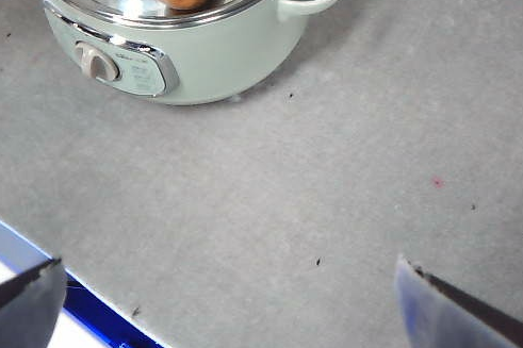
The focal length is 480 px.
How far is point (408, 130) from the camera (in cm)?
45.9
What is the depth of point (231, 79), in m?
0.42
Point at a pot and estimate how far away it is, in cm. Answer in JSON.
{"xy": [162, 54], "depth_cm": 36.8}
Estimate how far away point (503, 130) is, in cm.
45.6
